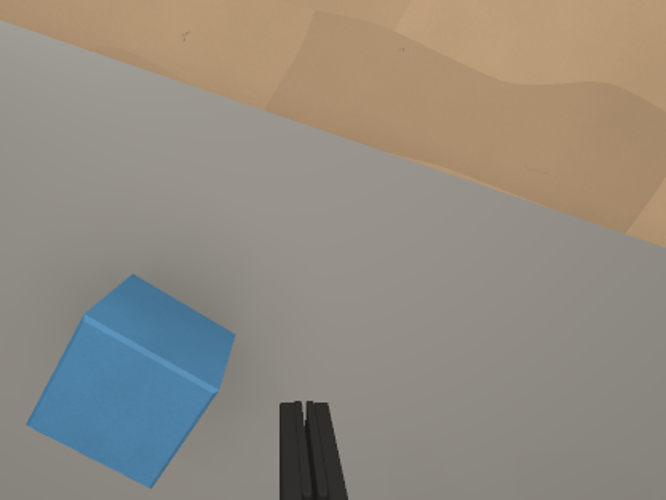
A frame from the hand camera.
- To line the hand up with the block at (134, 380), how far left or right, and how far up or down? In inches, please. Return JSON. Count right and down as positive.
- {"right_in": -2, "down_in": 0}
- Q: how far are the fingertips from the spot at (479, 18)? In inches, please. Return JSON.
- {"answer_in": 5}
- Given the gripper's current pointing direction, how far ahead of the fingertips is the block at (134, 380)? In inches, please. Return JSON.
- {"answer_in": 1}
